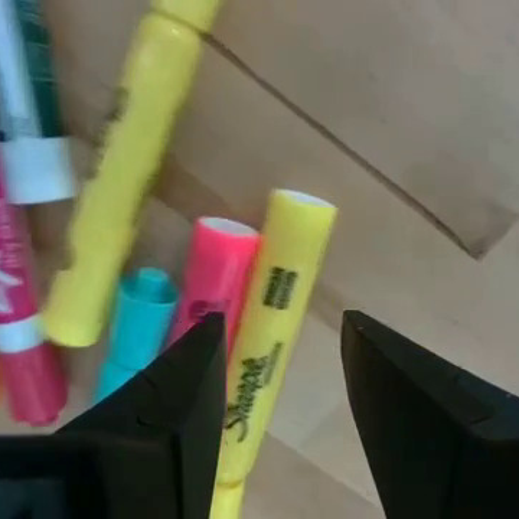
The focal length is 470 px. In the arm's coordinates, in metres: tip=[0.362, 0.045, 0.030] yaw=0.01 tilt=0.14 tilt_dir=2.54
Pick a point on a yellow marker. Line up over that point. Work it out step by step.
Yellow marker: pixel (286, 260)
Going straight down, the gripper lands at: (294, 298)
Error right in the image ~ -0.003 m
Error up in the image ~ 0.011 m
Image right, in the arm's axes = (cos(yaw), sin(yaw)) = (cos(0.01), sin(0.01)) = (1.000, 0.010)
Image up, in the arm's axes = (-sin(yaw), cos(yaw)) = (-0.010, 1.000)
Move = error right * image right + error up * image up = -0.003 * (1.000, 0.010) + 0.011 * (-0.010, 1.000) = (-0.003, 0.011) m
Goal = tip + move = (0.362, 0.045) + (-0.003, 0.011) = (0.359, 0.056) m
Distance to move = sqrt((-0.003)**2 + 0.011**2) = 0.011 m
Lined up to begin with (within 0.02 m)? 0.011 < 0.02, so yes
